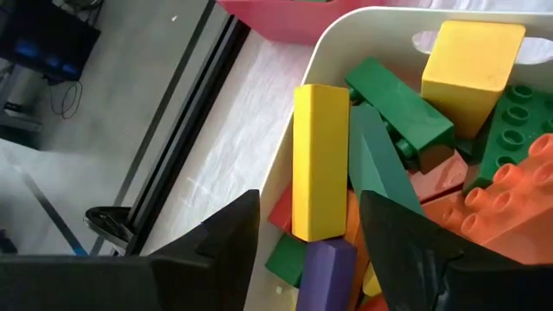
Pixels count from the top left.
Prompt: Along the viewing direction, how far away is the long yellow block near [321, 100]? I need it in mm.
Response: 136 millimeters, roughly.

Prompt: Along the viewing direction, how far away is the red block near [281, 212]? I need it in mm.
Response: 155 millimeters, roughly.

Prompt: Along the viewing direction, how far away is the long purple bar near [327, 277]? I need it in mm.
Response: 136 millimeters, roughly.

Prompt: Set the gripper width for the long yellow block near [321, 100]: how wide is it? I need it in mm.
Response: Probably around 27 millimeters.

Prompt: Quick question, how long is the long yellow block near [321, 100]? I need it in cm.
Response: Probably 7.5 centimeters.

